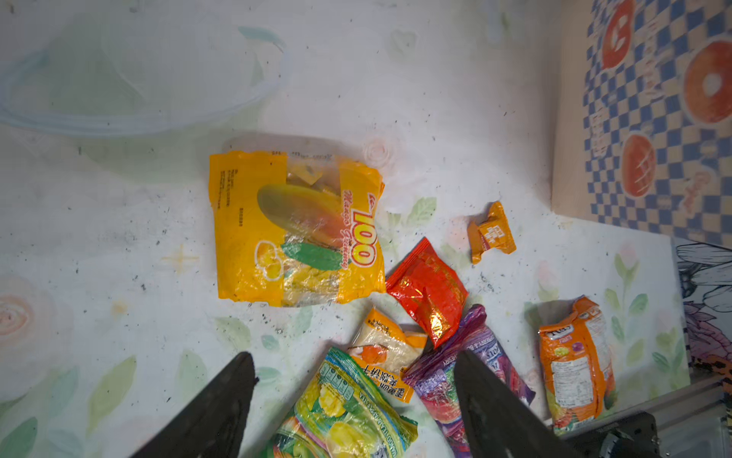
Sideways and up-down adjustment to point the claw at the green packet near (344, 412)? (in cm)
Left 1.1 centimeters, down 19.4 centimeters.
Could you tell me how far to the left or right the yellow packet near (292, 230) is from the fingers? (in cm)
Left 5.4 centimeters.
What's the approach distance from the fingertips to the yellow packet near (292, 230)? (in cm)
Around 14.0 centimeters.
In this picture, how far from the camera is the green packet near (344, 412)? (in cm)
Around 26.2 centimeters.
